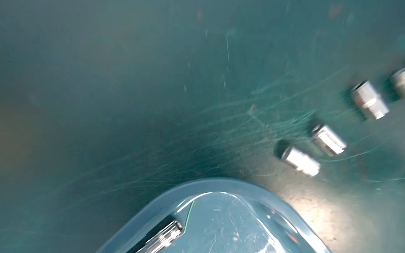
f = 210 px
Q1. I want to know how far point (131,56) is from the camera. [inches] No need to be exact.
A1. 6 inches

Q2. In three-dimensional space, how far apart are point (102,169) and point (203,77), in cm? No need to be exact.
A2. 10 centimeters

